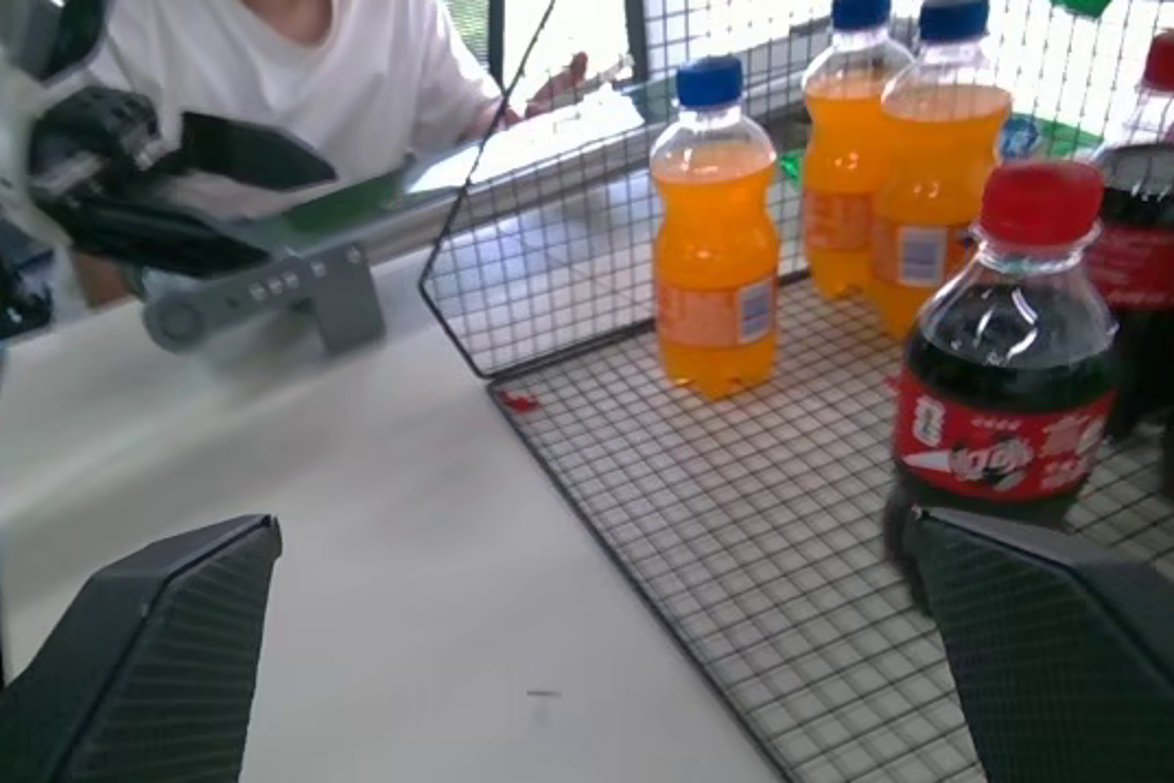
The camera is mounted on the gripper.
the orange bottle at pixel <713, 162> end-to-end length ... 16 cm
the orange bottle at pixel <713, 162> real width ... 5 cm
